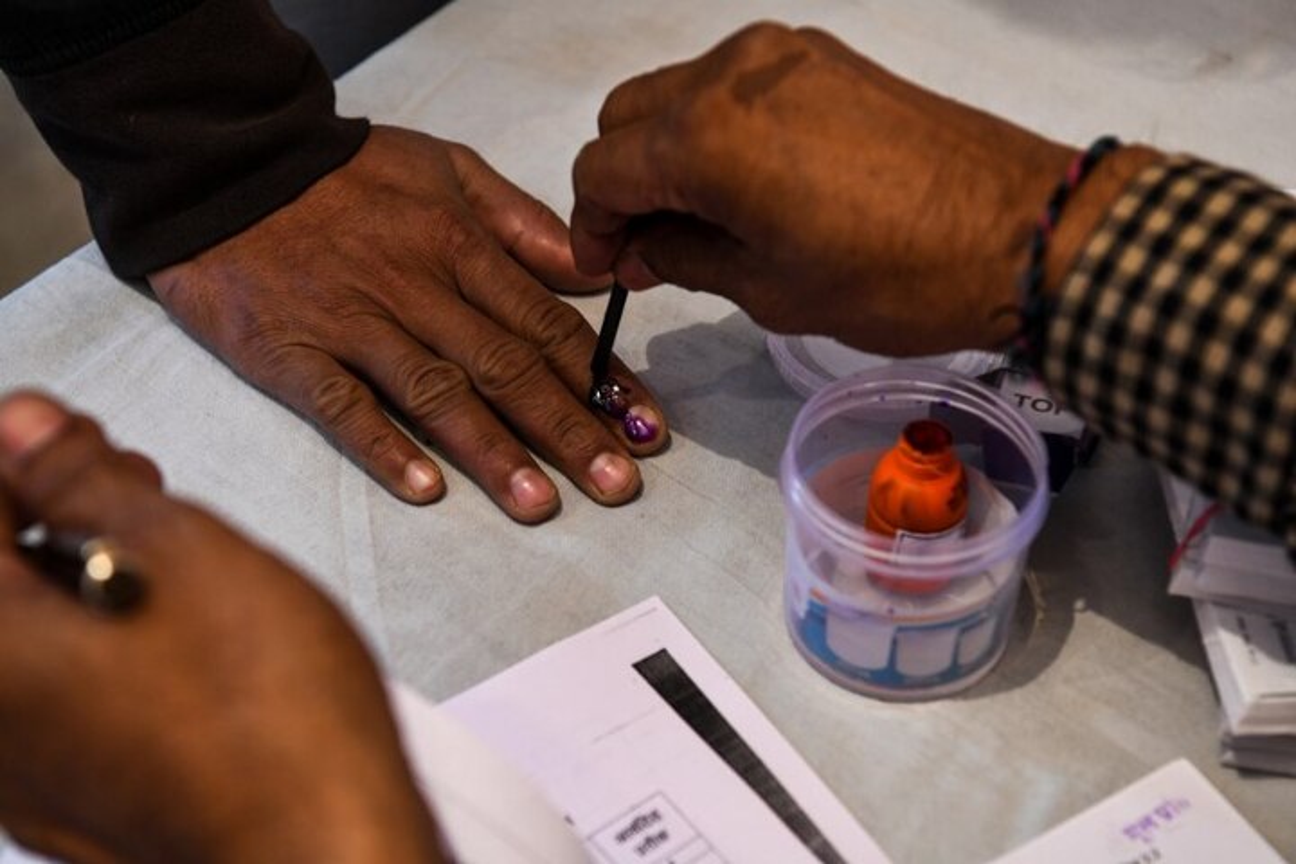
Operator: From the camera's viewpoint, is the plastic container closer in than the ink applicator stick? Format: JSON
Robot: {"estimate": true}
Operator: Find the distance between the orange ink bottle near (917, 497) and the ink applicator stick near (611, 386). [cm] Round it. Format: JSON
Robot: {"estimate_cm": 13}
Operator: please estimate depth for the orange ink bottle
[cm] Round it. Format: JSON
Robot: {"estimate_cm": 57}
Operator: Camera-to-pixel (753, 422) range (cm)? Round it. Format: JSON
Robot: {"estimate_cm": 67}
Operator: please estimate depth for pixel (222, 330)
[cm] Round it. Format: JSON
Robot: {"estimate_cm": 69}
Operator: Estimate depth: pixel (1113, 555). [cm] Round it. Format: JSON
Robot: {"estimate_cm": 63}
